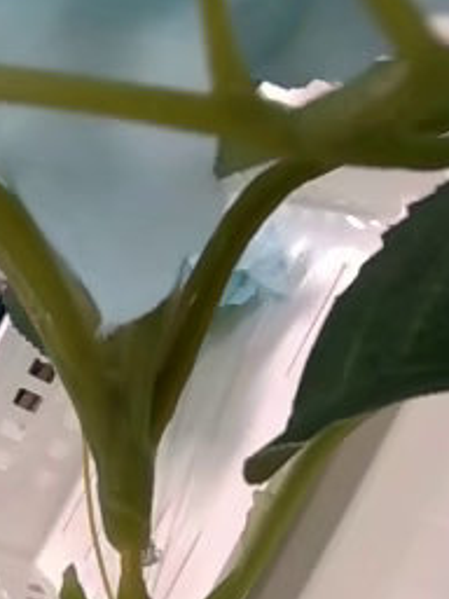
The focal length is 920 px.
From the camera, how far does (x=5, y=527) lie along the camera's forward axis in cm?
67.2

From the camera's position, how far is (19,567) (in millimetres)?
644

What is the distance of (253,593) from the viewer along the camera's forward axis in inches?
19.88

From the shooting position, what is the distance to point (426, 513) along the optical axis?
17.39 inches

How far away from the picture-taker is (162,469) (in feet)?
1.999

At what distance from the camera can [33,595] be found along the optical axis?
0.609 metres

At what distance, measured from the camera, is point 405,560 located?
1.434ft

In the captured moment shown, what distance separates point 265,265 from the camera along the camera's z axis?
24.21 inches
